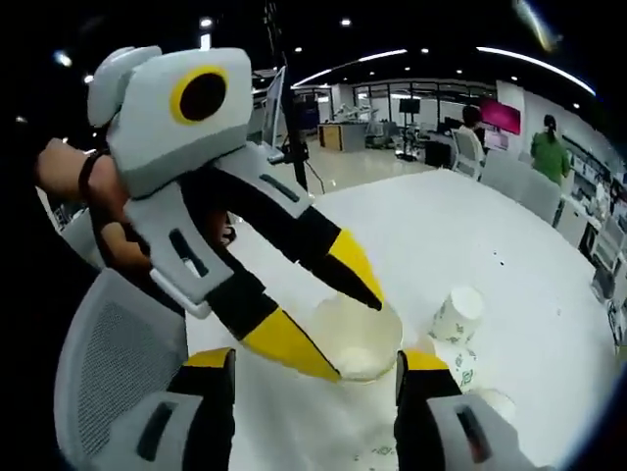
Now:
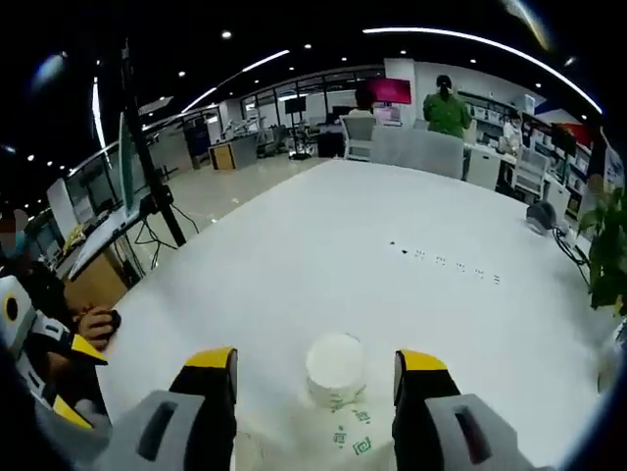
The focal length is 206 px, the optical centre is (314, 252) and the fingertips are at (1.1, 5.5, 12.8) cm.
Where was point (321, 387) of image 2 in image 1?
[458, 313]
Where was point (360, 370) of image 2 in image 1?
[480, 312]
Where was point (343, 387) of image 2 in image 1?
[471, 319]
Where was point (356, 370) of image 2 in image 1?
[479, 311]
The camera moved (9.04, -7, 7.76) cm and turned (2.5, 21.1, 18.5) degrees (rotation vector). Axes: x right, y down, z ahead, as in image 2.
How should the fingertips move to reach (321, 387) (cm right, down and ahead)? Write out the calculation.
In image 1: (458, 313)
Lens distortion: too large to triangulate
Estimated depth ≈ 13.5 cm
Right of the camera ≈ 0.5 cm
Down from the camera ≈ 10.4 cm
Offset = (right, down, depth) - fingertips = (0.5, 10.4, 13.5) - (1.1, 5.5, 12.8) = (-0.6, 4.9, 0.7) cm
Between the fingers? no
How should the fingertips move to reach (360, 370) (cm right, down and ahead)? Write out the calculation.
In image 1: (480, 312)
Lens distortion: too large to triangulate
Estimated depth ≈ 14.3 cm
Right of the camera ≈ 3.6 cm
Down from the camera ≈ 9.5 cm
Offset = (right, down, depth) - fingertips = (3.6, 9.5, 14.3) - (1.1, 5.5, 12.8) = (2.5, 4.0, 1.5) cm
Between the fingers? no
